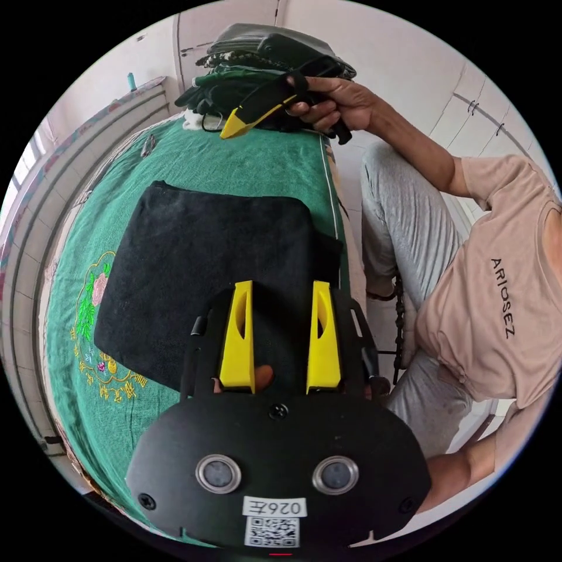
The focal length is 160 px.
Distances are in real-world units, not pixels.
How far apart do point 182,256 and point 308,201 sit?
21.9 centimetres

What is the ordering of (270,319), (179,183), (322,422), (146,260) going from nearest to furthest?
1. (322,422)
2. (270,319)
3. (146,260)
4. (179,183)

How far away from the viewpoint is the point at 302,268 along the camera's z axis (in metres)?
0.18

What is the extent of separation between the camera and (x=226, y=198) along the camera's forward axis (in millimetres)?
215

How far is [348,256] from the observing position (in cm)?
24.9

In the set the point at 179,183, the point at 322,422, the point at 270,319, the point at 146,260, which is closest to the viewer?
the point at 322,422

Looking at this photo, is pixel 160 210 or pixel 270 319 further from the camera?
pixel 160 210

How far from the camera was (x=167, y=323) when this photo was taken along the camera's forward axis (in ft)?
0.59

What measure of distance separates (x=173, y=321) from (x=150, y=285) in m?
0.07

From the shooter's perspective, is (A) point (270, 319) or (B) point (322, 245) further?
(B) point (322, 245)

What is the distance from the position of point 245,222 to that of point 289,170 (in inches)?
7.06

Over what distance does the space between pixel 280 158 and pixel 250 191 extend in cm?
13.0

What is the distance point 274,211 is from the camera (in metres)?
0.21

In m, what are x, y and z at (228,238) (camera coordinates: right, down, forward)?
(-0.070, -0.061, 0.203)

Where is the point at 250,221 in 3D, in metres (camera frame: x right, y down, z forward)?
(-0.042, -0.084, 0.205)

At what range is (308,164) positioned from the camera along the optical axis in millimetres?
295

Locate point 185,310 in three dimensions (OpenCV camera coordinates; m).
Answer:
(-0.123, 0.032, 0.187)

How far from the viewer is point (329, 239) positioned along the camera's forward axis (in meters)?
0.22

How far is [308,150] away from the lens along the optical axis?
317mm

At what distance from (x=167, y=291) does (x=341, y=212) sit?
304 millimetres

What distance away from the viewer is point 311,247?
0.635 feet

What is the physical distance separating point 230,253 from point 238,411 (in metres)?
0.18
